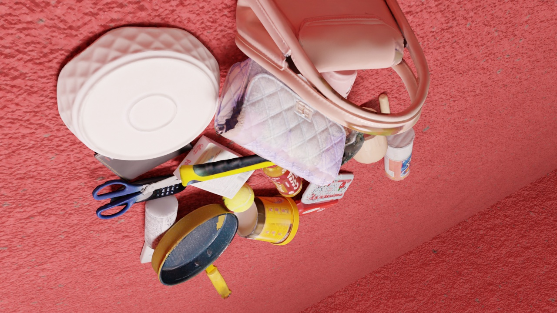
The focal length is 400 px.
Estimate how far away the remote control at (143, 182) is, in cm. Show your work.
Opposite edges: (111, 198), (185, 188)
Actual size parallel to the image plane ≈ 13.1 cm
Size in the image = √((185 − 111)² + (198 − 188)²) = 75 px
Distance from the camera = focal length × actual size / size in the image = 400 × 13.1 / 75 = 69.9 cm
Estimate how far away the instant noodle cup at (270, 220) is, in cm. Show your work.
Opposite edges: (234, 213), (298, 213)
Actual size parallel to the image plane ≈ 14.8 cm
Size in the image = 298 − 234 = 64 px
Distance from the camera = focal length × actual size / size in the image = 400 × 14.8 / 64 = 92.5 cm
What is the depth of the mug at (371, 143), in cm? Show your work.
Opposite edges: (386, 94), (357, 162)
Actual size parallel to the image plane ≈ 15.3 cm
Size in the image = √((386 − 357)² + (162 − 94)²) = 74 px
Distance from the camera = focal length × actual size / size in the image = 400 × 15.3 / 74 = 82.7 cm
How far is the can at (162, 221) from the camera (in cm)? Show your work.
Opposite edges: (154, 199), (154, 248)
Actual size parallel to the image plane ≈ 9.6 cm
Size in the image = 248 − 199 = 49 px
Distance from the camera = focal length × actual size / size in the image = 400 × 9.6 / 49 = 78.4 cm
